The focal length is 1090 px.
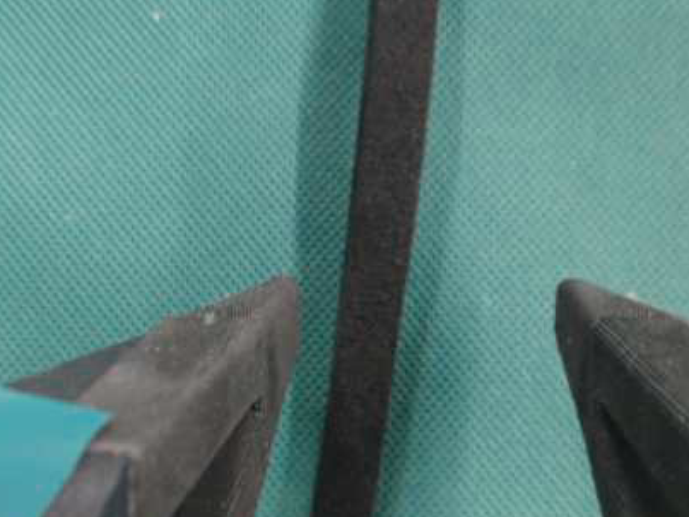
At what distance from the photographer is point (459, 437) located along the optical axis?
0.179 metres

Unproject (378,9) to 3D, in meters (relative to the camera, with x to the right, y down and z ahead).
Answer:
(0.005, -0.039, 0.172)

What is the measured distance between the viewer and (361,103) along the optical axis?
0.172 meters

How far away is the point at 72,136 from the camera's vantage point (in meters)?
0.181

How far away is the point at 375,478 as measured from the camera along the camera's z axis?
167 millimetres

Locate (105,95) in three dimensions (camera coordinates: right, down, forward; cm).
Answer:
(-3.9, -2.7, 18.1)

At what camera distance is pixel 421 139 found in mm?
170

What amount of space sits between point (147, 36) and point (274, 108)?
0.96 inches

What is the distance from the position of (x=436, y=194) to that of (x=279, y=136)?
2.8cm

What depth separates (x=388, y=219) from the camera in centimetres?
16.9

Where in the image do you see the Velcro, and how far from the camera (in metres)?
[387,199], 0.169 metres

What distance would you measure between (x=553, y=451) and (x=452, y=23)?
7.4 cm

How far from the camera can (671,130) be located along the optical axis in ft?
0.612

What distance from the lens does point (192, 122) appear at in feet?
0.591
